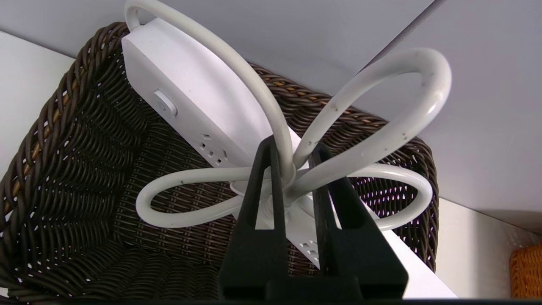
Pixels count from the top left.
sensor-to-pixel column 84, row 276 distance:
17.6 centimetres
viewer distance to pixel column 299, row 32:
18.4 centimetres
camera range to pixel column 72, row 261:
18.3 centimetres
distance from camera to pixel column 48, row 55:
28.5 centimetres
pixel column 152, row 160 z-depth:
27.1 centimetres
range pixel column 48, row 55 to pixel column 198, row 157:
19.3 centimetres
